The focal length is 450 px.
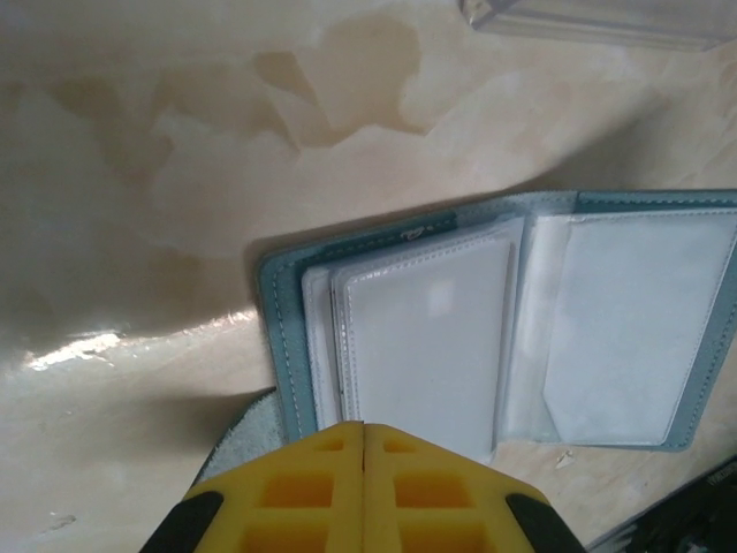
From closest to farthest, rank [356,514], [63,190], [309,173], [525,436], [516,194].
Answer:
1. [356,514]
2. [63,190]
3. [309,173]
4. [516,194]
5. [525,436]

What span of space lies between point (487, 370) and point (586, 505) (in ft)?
0.610

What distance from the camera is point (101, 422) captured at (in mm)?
107

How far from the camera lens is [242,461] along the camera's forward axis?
12.1 centimetres

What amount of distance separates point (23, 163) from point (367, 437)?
0.080m

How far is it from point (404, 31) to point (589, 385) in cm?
13.3

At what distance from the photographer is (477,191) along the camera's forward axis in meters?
0.132

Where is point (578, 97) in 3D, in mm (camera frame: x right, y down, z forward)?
(65, -55, 135)

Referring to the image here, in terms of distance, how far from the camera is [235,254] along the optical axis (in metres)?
0.106

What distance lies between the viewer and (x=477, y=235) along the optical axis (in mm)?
123

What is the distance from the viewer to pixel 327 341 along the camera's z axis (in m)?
0.116

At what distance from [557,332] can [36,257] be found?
0.485ft

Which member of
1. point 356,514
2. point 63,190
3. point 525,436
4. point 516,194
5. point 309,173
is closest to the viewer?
point 356,514

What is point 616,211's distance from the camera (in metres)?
0.134

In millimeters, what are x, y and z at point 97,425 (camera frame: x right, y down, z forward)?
(-63, 35, 107)

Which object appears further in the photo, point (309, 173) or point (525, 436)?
point (525, 436)

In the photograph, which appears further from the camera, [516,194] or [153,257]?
[516,194]

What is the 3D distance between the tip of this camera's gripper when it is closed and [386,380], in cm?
3.4

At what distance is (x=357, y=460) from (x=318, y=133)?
0.070 m

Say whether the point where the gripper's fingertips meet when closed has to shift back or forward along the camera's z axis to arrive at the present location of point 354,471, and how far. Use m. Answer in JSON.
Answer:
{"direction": "back", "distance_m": 0.023}

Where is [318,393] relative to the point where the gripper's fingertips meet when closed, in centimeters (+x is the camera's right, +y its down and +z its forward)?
(-1.2, -0.4, 2.9)

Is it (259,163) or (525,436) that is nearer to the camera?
(259,163)

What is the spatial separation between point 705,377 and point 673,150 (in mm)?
83

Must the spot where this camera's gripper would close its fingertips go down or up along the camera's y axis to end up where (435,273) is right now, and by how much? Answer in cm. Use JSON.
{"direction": "up", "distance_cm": 3.6}

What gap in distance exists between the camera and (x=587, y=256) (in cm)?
14.0

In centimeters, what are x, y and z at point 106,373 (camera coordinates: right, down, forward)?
(-5.8, 2.1, 10.3)

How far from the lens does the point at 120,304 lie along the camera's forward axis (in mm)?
98
